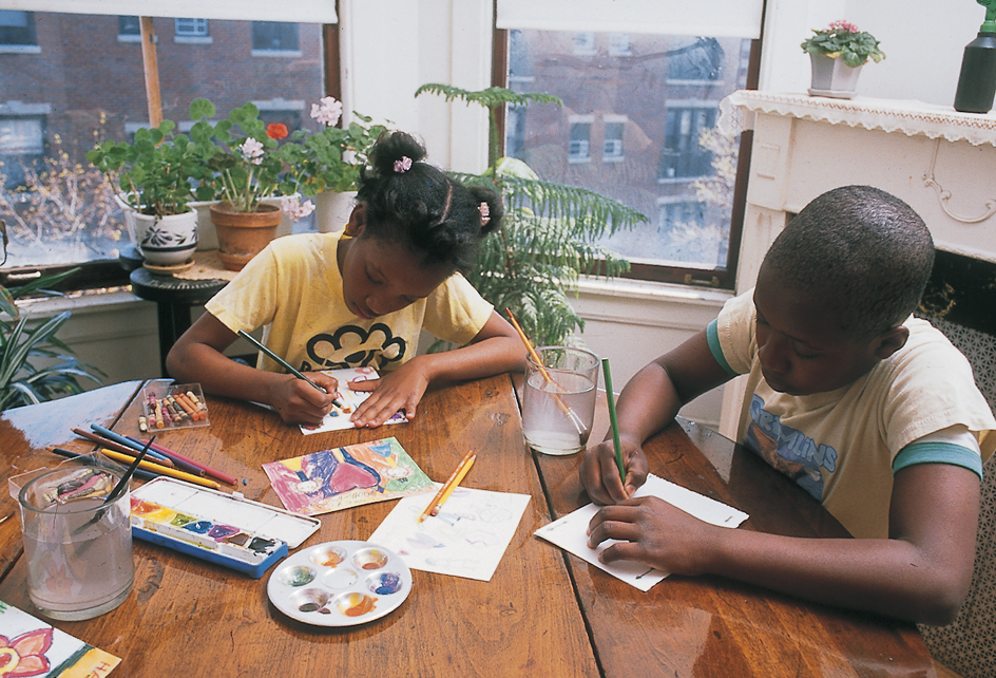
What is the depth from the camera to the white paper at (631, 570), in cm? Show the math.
Opposite edges: (535, 534), (747, 514)
Actual span parallel to the image plane ≈ 28.0 cm
Apparent span = √((747 − 535)² + (534 − 514)²) = 213 px
Focal length ≈ 790 px
Distance from the camera = focal length × actual span ÷ apparent span = 790 × 28.0 ÷ 213 = 103.8 cm
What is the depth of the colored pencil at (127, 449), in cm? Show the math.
Opposite edges: (74, 432), (172, 464)
Actual span parallel to the image plane ≈ 15.0 cm
Apparent span = √((172 − 74)² + (464 − 432)²) = 103 px
Distance from the camera = focal length × actual span ÷ apparent span = 790 × 15.0 ÷ 103 = 115.0 cm
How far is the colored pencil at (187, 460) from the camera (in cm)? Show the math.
Opposite edges: (128, 436), (236, 483)
Actual span parallel to the image plane ≈ 16.3 cm
Apparent span = √((236 − 128)² + (483 − 436)²) = 118 px
Distance from the camera = focal length × actual span ÷ apparent span = 790 × 16.3 ÷ 118 = 109.1 cm
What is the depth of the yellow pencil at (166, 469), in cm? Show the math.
Opposite edges: (101, 451), (219, 487)
Actual span parallel to the image plane ≈ 16.8 cm
Apparent span = √((219 − 101)² + (487 − 451)²) = 123 px
Distance from the camera = focal length × actual span ÷ apparent span = 790 × 16.8 ÷ 123 = 107.9 cm
